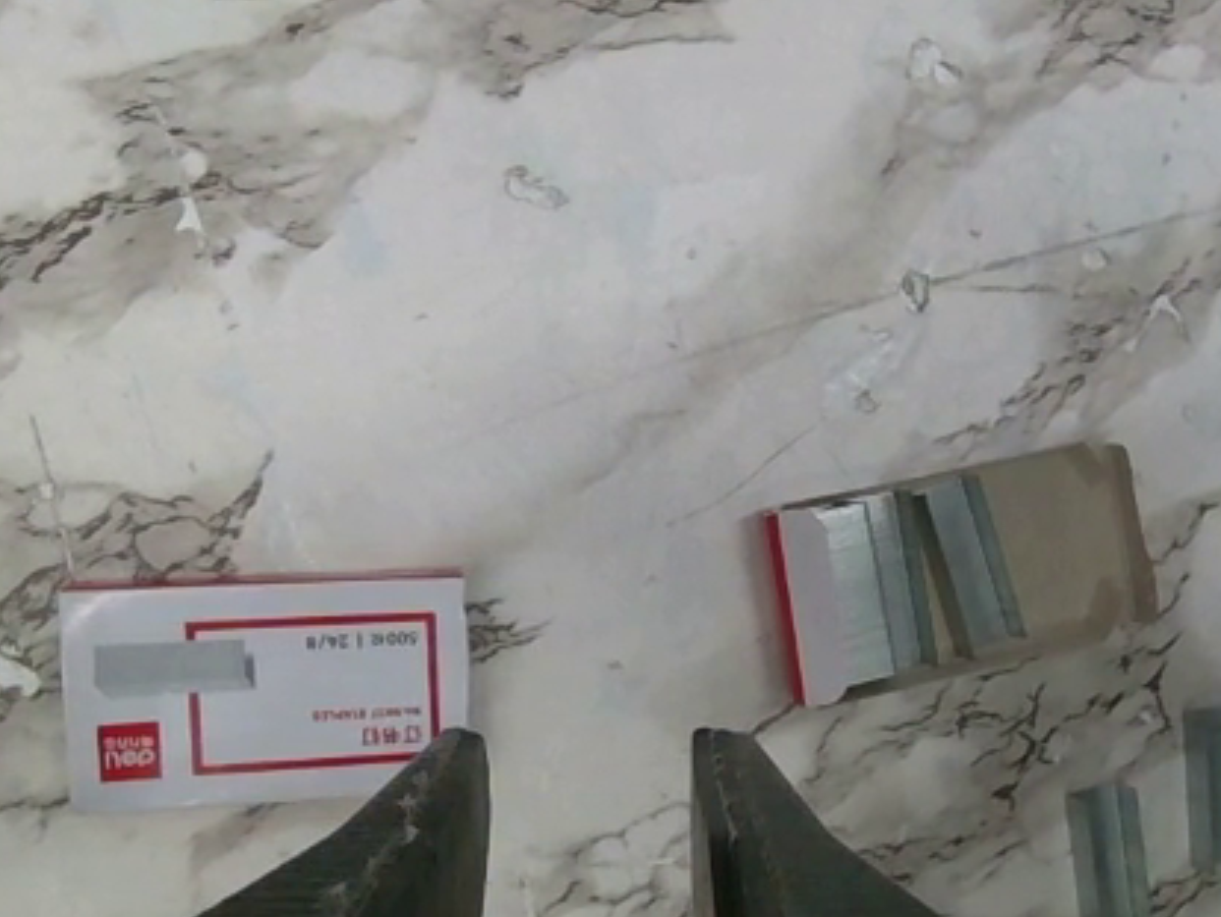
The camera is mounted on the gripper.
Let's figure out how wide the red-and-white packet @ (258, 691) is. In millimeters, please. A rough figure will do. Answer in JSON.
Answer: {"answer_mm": 39}
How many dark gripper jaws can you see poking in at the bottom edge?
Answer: There are two gripper jaws.
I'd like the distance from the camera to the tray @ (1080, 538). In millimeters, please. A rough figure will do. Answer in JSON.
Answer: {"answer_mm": 259}
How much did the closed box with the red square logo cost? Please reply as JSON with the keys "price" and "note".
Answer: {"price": null, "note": "The price can't be told from the photo."}
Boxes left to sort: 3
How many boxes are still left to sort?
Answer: There are 3 boxes left to sort.
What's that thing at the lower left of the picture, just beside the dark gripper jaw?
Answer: A box of staples
